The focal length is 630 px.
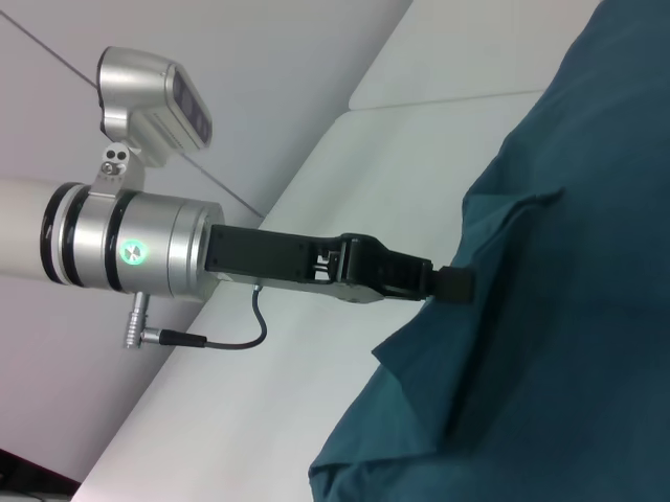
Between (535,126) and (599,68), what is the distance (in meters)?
0.063

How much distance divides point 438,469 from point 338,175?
0.408 metres

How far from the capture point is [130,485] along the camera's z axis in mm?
651

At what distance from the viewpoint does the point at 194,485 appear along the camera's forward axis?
1.862 feet

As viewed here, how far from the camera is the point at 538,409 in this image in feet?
1.172

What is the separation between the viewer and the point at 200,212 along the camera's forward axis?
351 mm

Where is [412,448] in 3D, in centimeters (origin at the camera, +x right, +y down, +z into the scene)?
(4.6, 12.3, 40.4)

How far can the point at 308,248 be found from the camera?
0.341 metres

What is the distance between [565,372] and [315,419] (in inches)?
8.34

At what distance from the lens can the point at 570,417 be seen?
0.342m

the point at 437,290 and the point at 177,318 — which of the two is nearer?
the point at 437,290

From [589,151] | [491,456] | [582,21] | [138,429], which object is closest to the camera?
[491,456]

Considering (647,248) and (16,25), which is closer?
(647,248)

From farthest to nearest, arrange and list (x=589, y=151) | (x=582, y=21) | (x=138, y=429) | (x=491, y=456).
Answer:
(x=138, y=429), (x=582, y=21), (x=589, y=151), (x=491, y=456)

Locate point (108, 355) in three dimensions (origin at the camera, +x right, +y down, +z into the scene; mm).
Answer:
(-282, 123, 774)

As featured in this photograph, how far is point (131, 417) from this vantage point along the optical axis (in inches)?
29.41

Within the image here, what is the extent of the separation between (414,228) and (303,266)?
0.231m

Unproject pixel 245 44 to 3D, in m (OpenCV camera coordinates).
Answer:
(-0.118, -0.260, 0.789)

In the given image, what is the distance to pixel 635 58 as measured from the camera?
18.35 inches

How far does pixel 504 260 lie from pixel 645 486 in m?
0.173

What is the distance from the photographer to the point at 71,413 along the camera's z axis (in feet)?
2.511

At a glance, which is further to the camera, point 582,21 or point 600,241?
point 582,21

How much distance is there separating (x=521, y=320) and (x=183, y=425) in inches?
15.35
